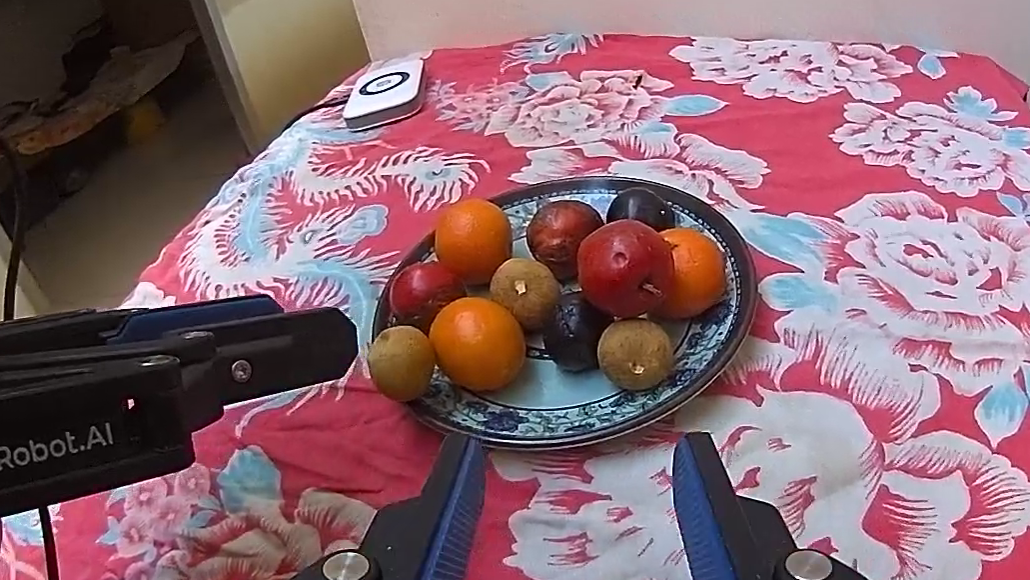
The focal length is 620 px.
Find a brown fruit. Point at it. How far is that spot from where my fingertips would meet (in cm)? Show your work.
Where the fingertips would meet: at (588, 461), depth ≈ 12.9 cm
Brown fruit: at (401, 362), depth ≈ 19.1 cm
Ahead = object depth - fingertip depth = 19.1 - 12.9 = 6.2 cm
Right of the fingertips ≈ -6.0 cm
Down from the fingertips ≈ -1.4 cm
Total distance = sqrt(ahead^2 + right^2 + down^2) = sqrt(6.2^2 + (-6.0)^2 + (-1.4)^2) = 8.7 cm
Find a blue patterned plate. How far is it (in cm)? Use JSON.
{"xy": [730, 320], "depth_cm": 21.3}
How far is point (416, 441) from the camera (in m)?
0.206
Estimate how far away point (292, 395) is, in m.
0.233
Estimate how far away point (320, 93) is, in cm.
161.7
